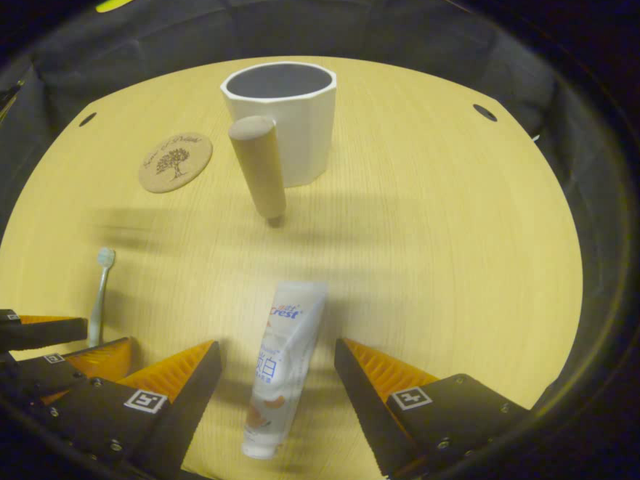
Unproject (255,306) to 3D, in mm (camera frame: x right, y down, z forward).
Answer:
(-47, 57, 163)

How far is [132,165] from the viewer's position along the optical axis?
0.205 meters

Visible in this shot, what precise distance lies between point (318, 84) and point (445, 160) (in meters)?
0.169

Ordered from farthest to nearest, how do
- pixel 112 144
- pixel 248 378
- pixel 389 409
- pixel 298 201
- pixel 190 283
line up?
pixel 112 144, pixel 298 201, pixel 190 283, pixel 248 378, pixel 389 409

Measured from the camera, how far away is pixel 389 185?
0.209 meters

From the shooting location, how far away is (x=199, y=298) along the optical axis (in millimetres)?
161

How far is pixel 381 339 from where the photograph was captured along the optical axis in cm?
16.0

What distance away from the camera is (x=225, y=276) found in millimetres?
169

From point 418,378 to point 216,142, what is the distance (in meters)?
0.288

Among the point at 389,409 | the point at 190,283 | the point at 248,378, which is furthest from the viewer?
the point at 190,283

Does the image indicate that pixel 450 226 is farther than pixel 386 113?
No

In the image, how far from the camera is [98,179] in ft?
0.645

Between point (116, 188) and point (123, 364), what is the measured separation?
22.3 cm

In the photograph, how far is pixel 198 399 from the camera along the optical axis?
0.083 meters

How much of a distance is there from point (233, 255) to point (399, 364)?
0.485 ft

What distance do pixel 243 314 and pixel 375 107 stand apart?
309mm

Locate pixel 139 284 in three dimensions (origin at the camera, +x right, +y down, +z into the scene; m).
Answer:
(-0.157, 0.044, 0.158)

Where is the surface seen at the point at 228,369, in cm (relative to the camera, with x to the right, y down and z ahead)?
(-6.5, 11.3, 14.2)

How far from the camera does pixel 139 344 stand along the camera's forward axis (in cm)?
13.8

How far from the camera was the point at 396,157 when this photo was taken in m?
0.224

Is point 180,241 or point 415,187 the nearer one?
point 180,241

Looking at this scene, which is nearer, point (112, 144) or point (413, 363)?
point (413, 363)

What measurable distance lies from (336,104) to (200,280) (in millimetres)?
279
